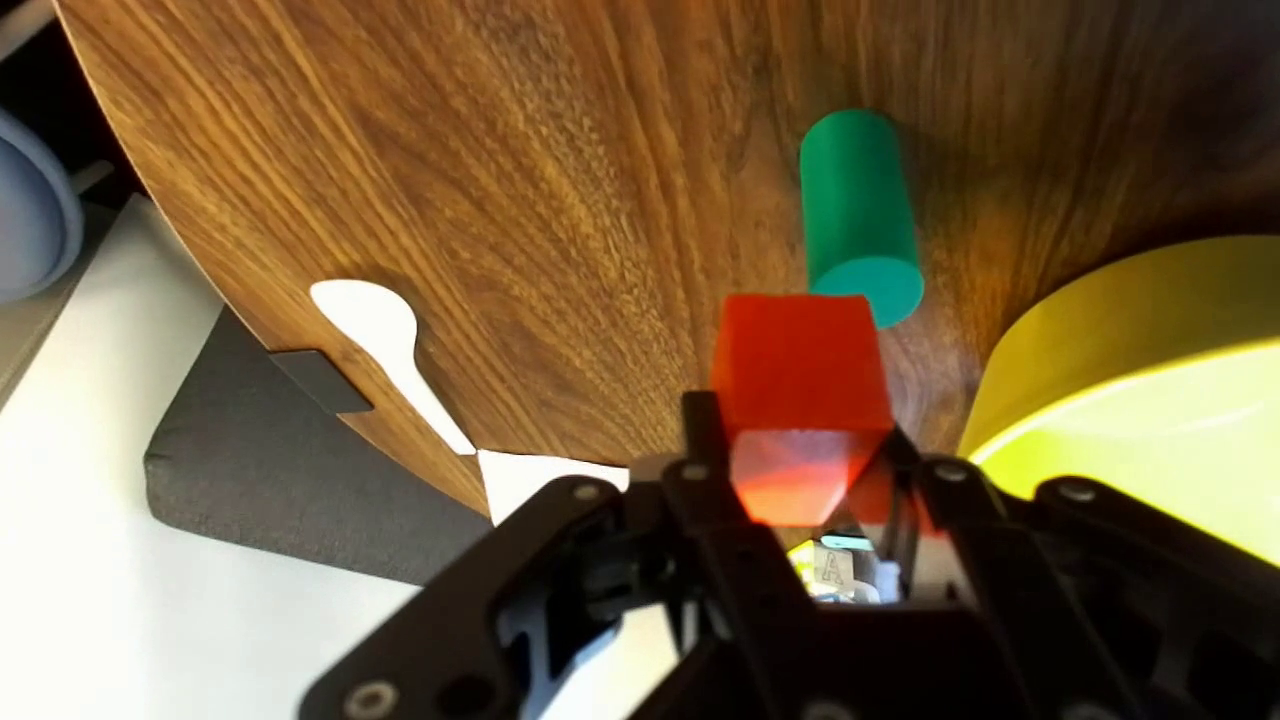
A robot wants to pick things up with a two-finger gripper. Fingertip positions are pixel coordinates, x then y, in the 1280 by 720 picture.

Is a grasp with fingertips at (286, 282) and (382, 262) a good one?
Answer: No

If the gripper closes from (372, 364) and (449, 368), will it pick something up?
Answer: Yes

